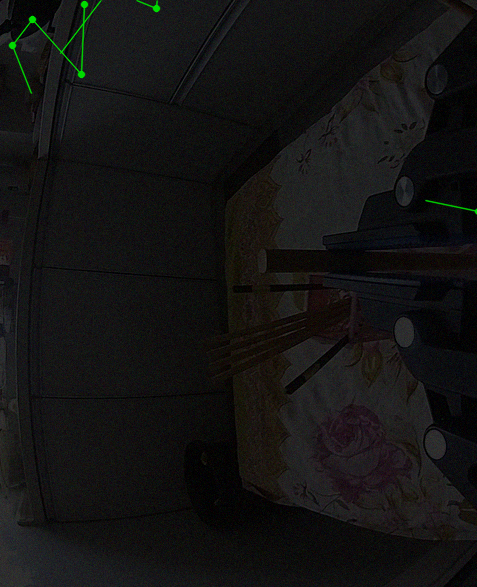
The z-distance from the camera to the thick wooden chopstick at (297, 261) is 115 millimetres.
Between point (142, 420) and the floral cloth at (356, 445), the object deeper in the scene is point (142, 420).
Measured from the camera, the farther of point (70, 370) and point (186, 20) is point (70, 370).
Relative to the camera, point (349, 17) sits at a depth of 657 millimetres.
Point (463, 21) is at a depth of 274 millimetres.
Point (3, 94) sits 1228 millimetres from the camera.
